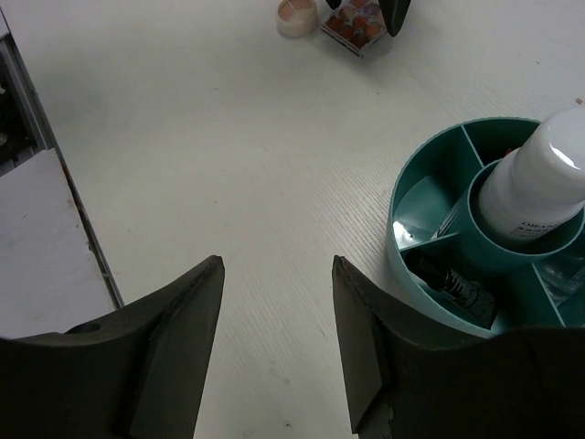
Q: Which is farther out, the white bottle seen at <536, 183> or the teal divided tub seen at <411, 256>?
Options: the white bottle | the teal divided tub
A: the teal divided tub
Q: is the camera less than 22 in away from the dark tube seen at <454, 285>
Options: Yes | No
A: Yes
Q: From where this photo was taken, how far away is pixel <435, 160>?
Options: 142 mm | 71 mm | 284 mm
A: 284 mm
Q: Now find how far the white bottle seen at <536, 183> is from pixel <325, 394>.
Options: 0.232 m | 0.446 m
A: 0.232 m
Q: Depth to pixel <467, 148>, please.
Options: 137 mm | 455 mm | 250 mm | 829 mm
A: 250 mm
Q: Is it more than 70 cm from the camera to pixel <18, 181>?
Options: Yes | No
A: No
